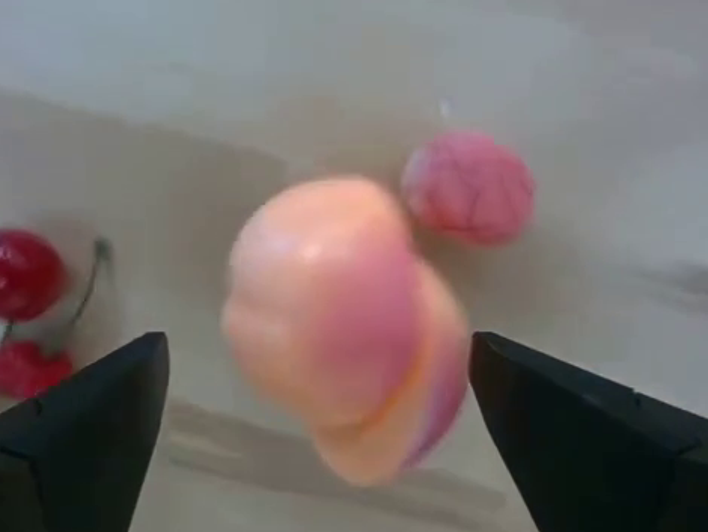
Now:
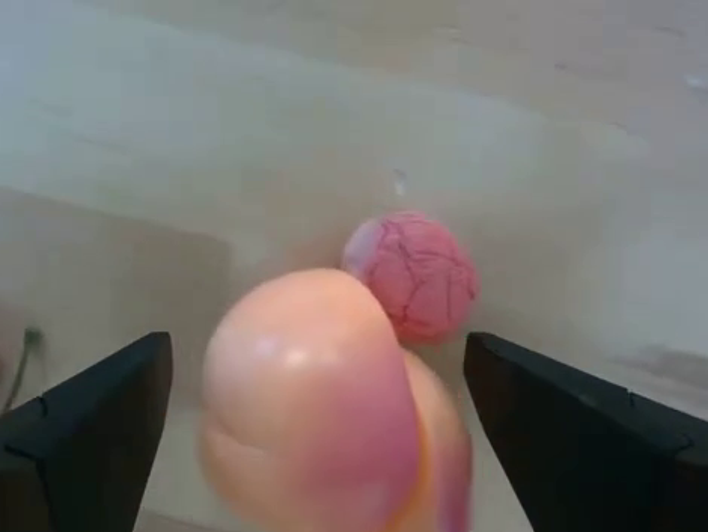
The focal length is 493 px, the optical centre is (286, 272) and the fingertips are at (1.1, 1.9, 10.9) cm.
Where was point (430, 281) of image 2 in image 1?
[486, 191]
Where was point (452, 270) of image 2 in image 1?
[507, 181]
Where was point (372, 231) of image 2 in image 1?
[429, 148]
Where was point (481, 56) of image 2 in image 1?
out of view
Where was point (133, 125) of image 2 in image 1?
[197, 51]
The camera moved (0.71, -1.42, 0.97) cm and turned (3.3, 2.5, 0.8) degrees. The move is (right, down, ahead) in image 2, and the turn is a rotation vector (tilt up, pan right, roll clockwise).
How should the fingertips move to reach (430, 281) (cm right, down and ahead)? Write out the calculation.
Match in image 1: (486, 191)
Lens distortion: small
With the camera's turn undone = (486, 191) rotated by (-3.3, -2.5, -0.8) degrees = (459, 218)
Shift in y = 218 − 281 = -63 px
Pixels from centre = 218 − 272 = -54 px
Depth = (focal length × move down − pixels from centre × move ahead) ÷ shift = (493 × (-1.42) − (-54) × 0.97) ÷ (-63) = (-700.06 − (-52.38)) ÷ (-63) = -647.68 ÷ (-63) = 10.3 cm
Right of the camera = (x − centre x) × depth ÷ focal length = (430 − 286) × 10.3 ÷ 493 = 3.0 cm
Down from the camera = (y − centre y) × depth ÷ focal length = (281 − 272) × 10.3 ÷ 493 = 0.2 cm
From the fingertips = (right, down, depth) − fingertips = (3.0, 0.2, 10.3) − (1.1, 1.9, 10.9) = (1.9, -1.7, -0.6) cm
If I closed now, would that point be between the fingertips? maybe
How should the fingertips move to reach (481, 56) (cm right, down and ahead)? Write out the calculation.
Match in image 1: out of view, so can't triangulate
Depth ≈ 10.6 cm
Right of the camera = (x − centre x) × depth ÷ focal length = (481 − 286) × 10.6 ÷ 493 = 4.2 cm
Down from the camera = (y − centre y) × depth ÷ focal length = (56 − 272) × 10.6 ÷ 493 = -4.6 cm
From the fingertips = (right, down, depth) − fingertips = (4.2, -4.6, 10.6) − (1.1, 1.9, 10.9) = (3.1, -6.5, -0.3) cm
If I closed now, would that point be between the fingertips? no
